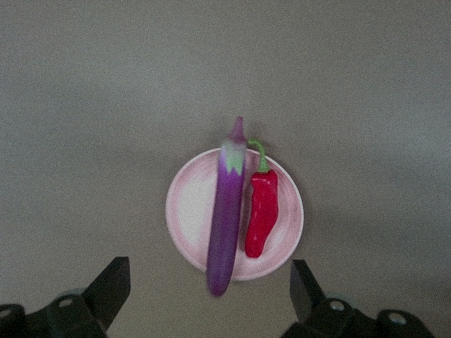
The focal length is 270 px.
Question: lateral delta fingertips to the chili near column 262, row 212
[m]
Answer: Right 0.057 metres

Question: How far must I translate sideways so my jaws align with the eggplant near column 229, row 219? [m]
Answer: Right 0.012 metres

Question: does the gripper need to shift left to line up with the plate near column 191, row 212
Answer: Yes

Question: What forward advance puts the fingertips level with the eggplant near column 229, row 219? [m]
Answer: About 0.196 metres

